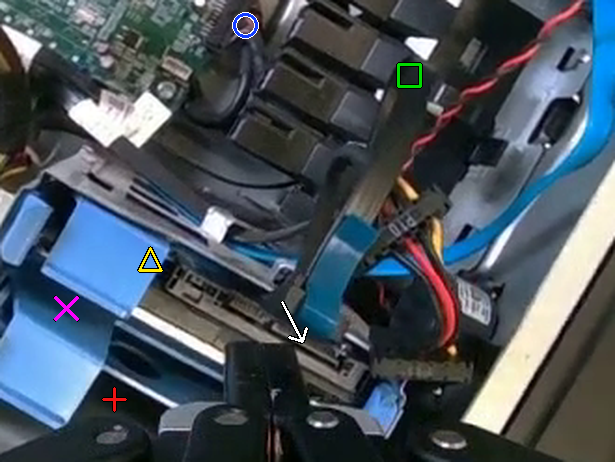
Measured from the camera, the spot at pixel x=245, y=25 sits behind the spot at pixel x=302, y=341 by 4 inches.
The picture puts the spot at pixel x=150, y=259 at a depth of 7 inches.
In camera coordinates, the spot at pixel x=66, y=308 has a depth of 8 inches.
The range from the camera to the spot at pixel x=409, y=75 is 7 inches.
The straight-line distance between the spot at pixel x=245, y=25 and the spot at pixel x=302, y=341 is 6 inches.
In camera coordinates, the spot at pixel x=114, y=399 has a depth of 9 inches.
